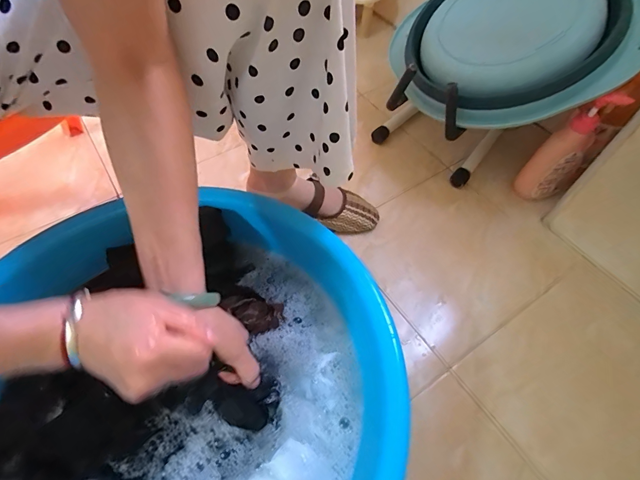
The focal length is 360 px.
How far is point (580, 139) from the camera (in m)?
0.611
